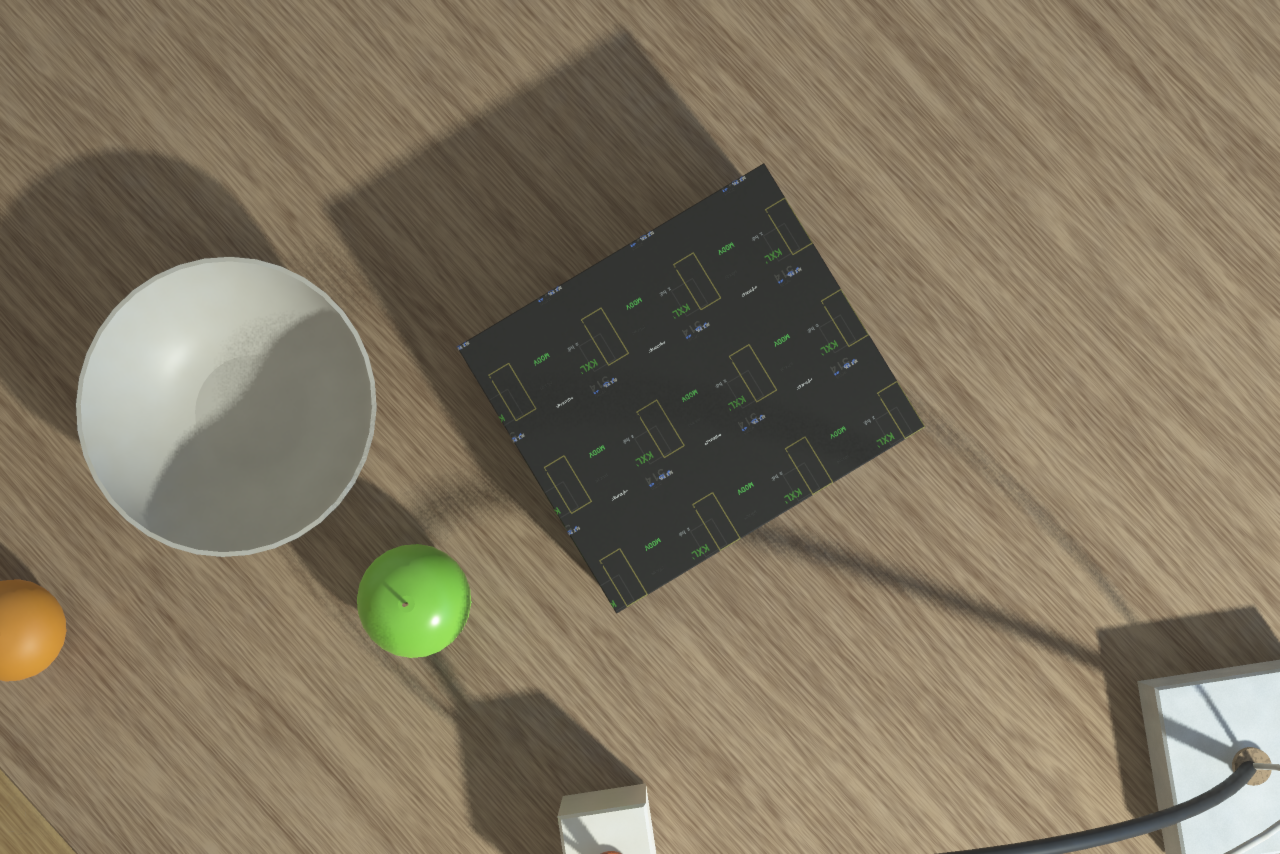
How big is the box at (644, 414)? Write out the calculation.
Actual span ≈ 22.6 cm
Opposite edges: (537, 479), (844, 295)
Apparent span = sqrt((844 - 537)^2 + (479 - 295)^2) = 358 px
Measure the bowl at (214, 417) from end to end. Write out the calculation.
Actual span ≈ 19.3 cm
Opposite edges: (120, 512), (332, 300)
Apparent span = sqrt((332 - 120)^2 + (512 - 300)^2) = 300 px
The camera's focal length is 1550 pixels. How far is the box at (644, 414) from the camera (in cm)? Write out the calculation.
Depth = focal length * actual span / apparent span = 1550 * 22.6 / 358 = 97.8 cm
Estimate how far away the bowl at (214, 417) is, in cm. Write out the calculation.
Depth = focal length * actual span / apparent span = 1550 * 19.3 / 300 = 99.7 cm
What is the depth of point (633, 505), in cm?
97.3
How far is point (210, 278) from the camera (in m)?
1.021
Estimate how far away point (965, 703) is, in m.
1.056
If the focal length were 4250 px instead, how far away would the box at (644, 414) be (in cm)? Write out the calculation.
Depth = focal length * actual span / apparent span = 4250 * 22.6 / 358 = 268.3 cm
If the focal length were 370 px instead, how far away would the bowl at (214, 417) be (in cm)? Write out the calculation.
Depth = focal length * actual span / apparent span = 370 * 19.3 / 300 = 23.8 cm
